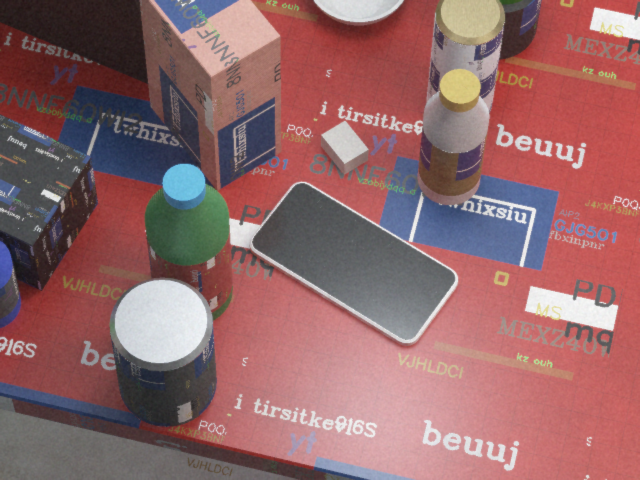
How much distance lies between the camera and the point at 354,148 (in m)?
1.806

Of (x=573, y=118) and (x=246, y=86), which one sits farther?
(x=573, y=118)

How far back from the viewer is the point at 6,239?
1.710m

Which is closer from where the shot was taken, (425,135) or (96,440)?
(425,135)

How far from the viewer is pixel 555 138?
183.3 centimetres

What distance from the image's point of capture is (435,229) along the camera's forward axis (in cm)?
179.3

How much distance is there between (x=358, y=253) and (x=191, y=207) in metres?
0.199

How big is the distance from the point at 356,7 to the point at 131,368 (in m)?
0.416

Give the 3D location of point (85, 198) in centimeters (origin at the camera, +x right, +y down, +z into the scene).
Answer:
(-18.2, -3.2, 176.4)

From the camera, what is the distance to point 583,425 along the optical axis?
171.6cm

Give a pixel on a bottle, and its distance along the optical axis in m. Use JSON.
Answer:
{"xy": [453, 139], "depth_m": 1.716}

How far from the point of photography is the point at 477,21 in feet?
5.657

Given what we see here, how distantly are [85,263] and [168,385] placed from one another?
176mm

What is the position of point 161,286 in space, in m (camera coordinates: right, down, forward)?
(-0.114, 0.034, 1.643)

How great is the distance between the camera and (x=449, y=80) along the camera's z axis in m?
1.694

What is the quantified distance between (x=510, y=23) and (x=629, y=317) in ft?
0.834

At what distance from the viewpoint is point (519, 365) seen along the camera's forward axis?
1739 millimetres

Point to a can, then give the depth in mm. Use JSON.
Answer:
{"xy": [467, 43], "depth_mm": 1719}

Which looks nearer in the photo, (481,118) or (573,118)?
(481,118)
